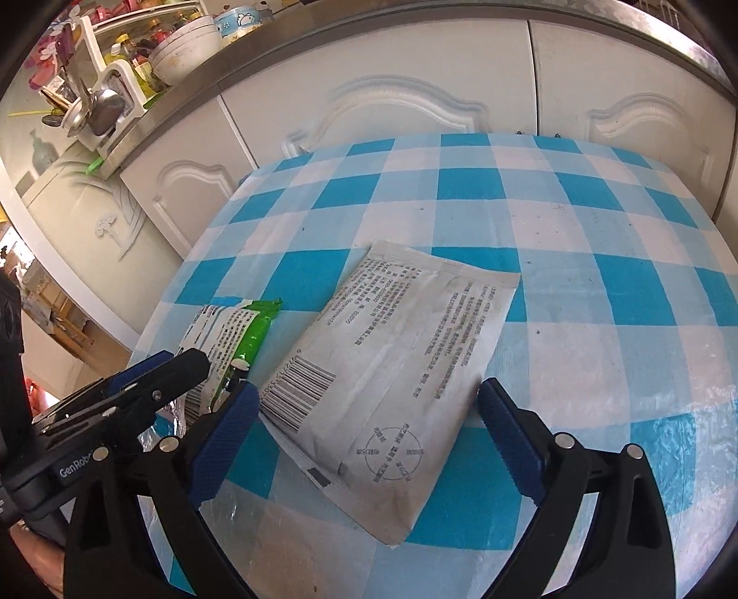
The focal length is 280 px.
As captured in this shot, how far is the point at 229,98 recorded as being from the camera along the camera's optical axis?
287 millimetres

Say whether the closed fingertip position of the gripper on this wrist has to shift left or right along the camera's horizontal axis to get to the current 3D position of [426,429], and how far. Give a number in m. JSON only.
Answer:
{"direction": "right", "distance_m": 0.022}

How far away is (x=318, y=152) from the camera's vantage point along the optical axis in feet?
1.12

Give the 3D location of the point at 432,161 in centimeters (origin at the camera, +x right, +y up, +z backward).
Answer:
(6.0, 14.1, -25.1)

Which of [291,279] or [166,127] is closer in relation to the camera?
[291,279]

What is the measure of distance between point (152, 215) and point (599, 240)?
805mm

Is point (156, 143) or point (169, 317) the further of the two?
point (156, 143)

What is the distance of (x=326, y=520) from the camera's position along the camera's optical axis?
98mm

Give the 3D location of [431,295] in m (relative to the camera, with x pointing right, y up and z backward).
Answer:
(0.032, 0.005, -0.148)

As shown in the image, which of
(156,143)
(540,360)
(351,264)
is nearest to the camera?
(540,360)

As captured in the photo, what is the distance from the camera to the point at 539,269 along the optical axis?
0.484ft

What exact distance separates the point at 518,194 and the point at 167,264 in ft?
2.83

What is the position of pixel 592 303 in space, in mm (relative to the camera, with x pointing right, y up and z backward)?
(125, 1, -125)

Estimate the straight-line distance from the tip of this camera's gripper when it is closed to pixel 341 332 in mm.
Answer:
30

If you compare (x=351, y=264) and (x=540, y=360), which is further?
(x=351, y=264)

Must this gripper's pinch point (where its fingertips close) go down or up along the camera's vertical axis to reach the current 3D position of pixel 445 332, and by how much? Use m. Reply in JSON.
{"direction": "up", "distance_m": 0.023}

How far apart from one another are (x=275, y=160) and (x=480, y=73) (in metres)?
0.31

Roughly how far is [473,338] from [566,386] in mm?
53

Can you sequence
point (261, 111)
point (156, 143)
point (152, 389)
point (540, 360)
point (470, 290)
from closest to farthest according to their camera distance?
1. point (152, 389)
2. point (540, 360)
3. point (470, 290)
4. point (261, 111)
5. point (156, 143)

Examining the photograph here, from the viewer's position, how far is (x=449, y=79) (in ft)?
0.78

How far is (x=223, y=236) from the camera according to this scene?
0.27 m

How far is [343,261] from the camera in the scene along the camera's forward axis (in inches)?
7.54

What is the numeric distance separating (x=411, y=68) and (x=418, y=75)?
0.01 metres

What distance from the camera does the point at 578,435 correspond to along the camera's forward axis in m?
0.09

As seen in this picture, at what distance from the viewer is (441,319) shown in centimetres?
13.6

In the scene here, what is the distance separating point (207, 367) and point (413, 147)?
29.2cm

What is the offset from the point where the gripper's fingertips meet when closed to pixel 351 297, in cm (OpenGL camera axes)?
(-1.2, 4.1, -2.9)
